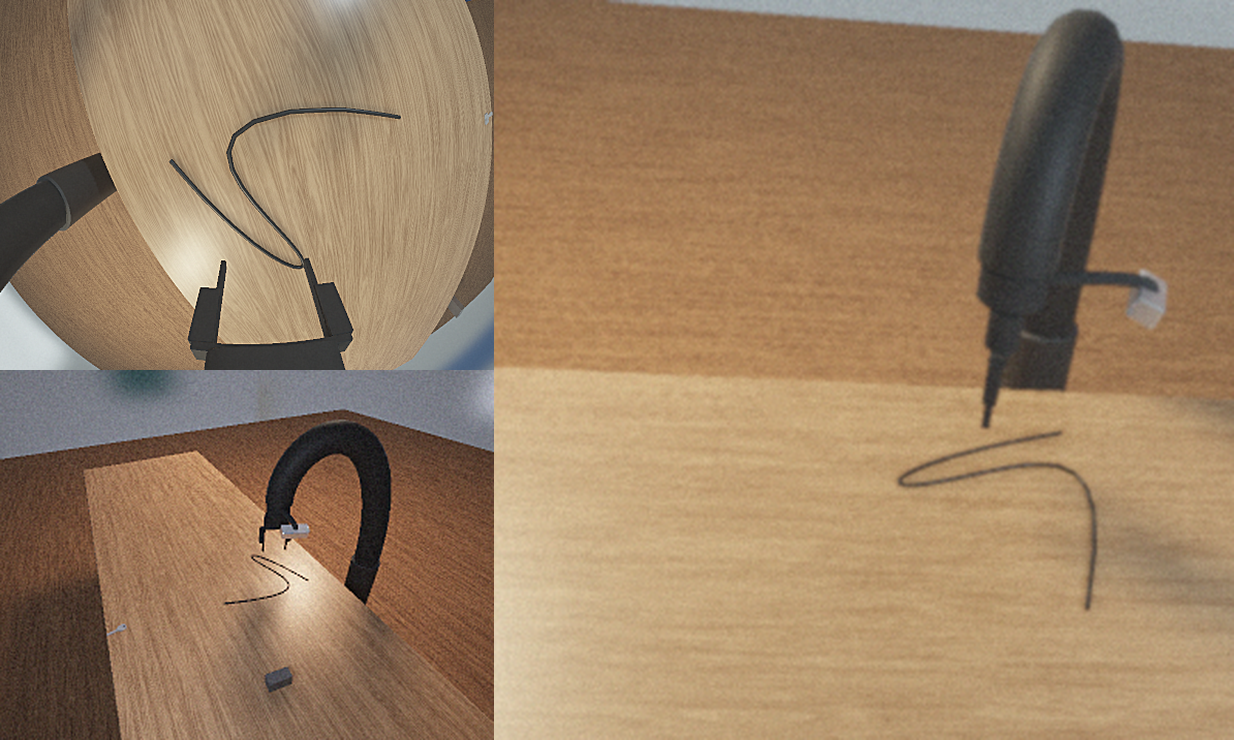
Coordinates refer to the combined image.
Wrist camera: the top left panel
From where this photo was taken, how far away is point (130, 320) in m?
1.472 metres
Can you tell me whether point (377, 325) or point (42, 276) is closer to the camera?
point (377, 325)
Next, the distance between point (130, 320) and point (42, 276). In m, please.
1.202 metres
